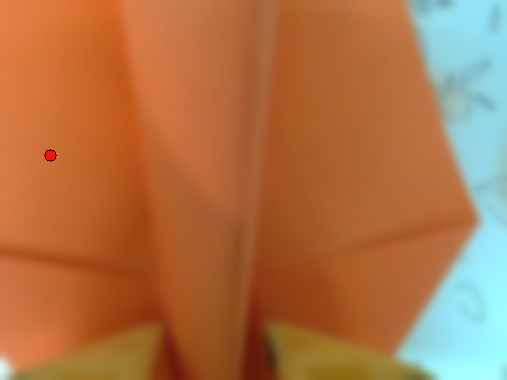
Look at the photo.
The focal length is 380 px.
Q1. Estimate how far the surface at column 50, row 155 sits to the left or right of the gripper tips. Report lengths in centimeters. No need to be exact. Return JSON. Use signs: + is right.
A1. {"right_cm": -3}

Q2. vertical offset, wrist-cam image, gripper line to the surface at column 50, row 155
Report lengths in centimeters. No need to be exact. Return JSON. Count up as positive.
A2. {"up_cm": 4}

